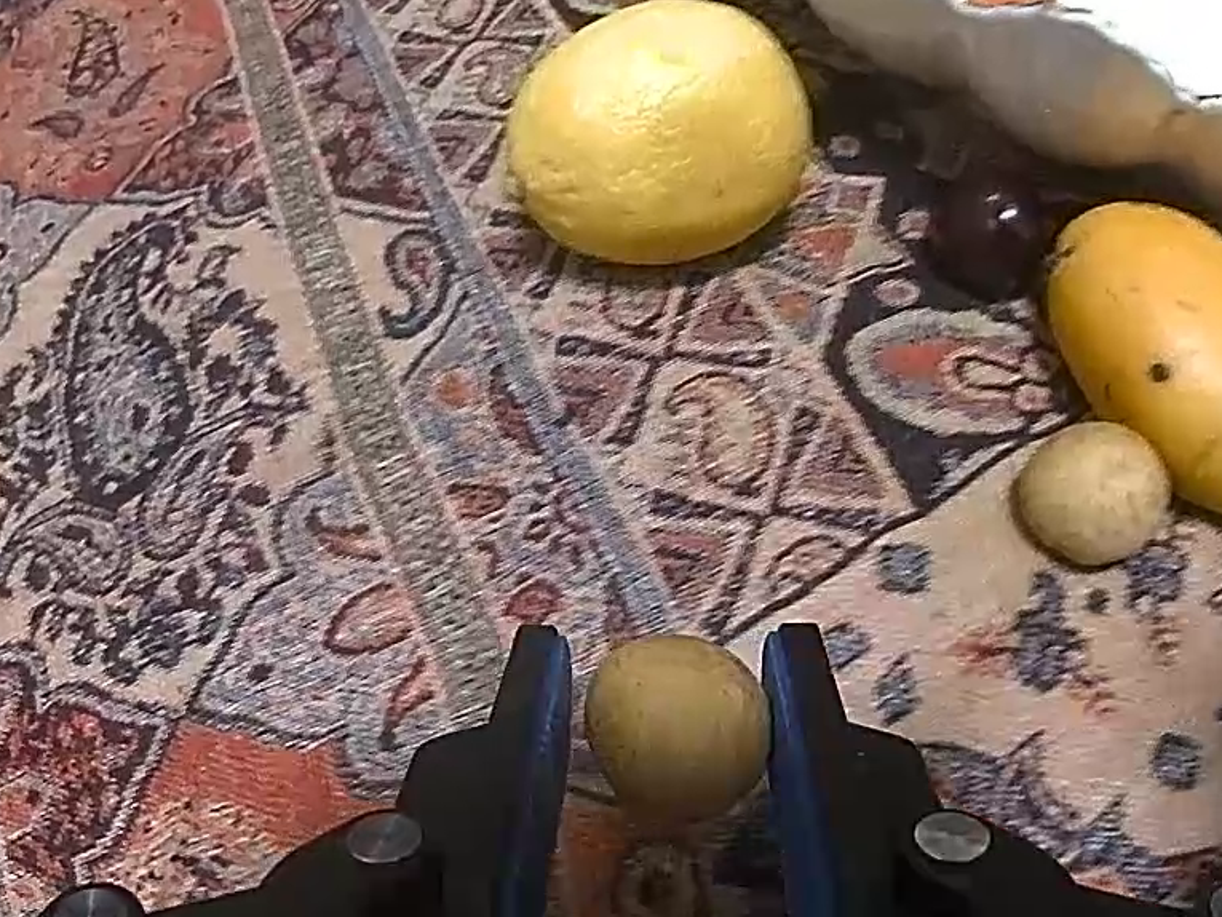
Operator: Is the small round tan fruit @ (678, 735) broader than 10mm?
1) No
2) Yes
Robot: 2
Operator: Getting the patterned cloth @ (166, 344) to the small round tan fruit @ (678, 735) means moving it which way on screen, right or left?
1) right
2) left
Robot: 1
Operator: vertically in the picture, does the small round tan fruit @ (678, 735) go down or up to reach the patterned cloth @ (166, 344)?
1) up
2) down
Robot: 1
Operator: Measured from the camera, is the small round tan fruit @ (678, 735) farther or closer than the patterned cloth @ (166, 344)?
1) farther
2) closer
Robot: 2
